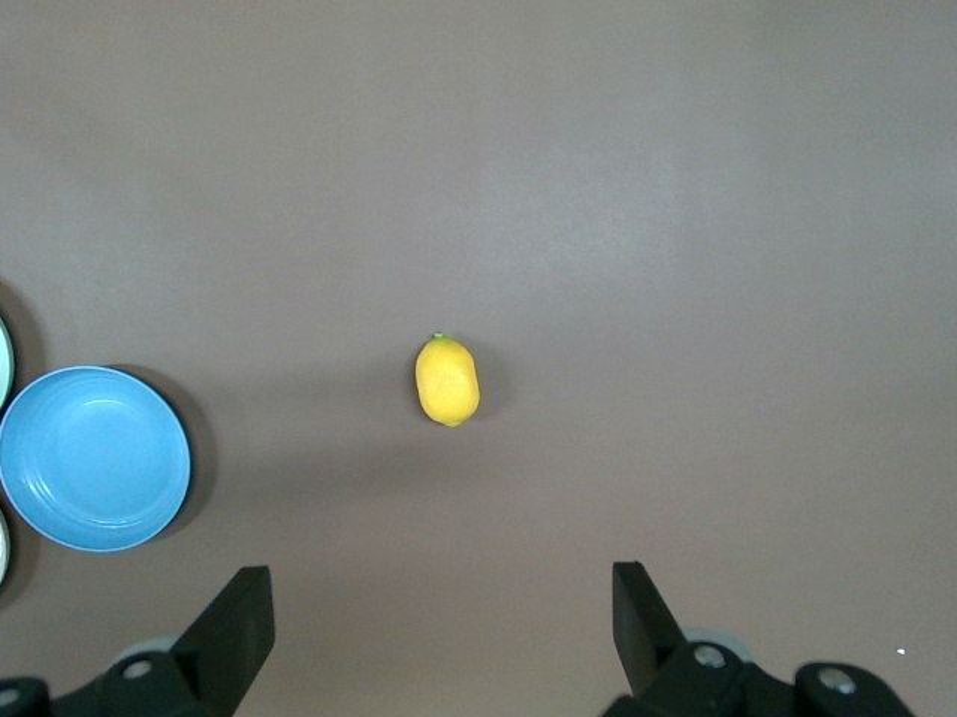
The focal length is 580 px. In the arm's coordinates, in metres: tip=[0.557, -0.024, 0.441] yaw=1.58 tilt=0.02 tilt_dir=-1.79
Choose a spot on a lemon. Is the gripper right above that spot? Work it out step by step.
Lemon: at (446, 380)
Where the gripper would land: (476, 376)
Error right in the picture ~ -0.029 m
Error up in the picture ~ -0.001 m
Picture right, in the arm's axes = (cos(yaw), sin(yaw)) = (cos(1.58), sin(1.58)) = (-0.009, 1.000)
Picture up, in the arm's axes = (-sin(yaw), cos(yaw)) = (-1.000, -0.009)
Move = error right * picture right + error up * picture up = -0.029 * (-0.009, 1.000) + (-0.001) * (-1.000, -0.009) = (0.001, -0.029) m
Goal = tip + move = (0.557, -0.024) + (0.001, -0.029) = (0.558, -0.053) m
Length of the move = sqrt(0.001**2 + (-0.029)**2) = 0.029 m
Lined up (within 0.02 m)? 0.029 >= 0.02, so no
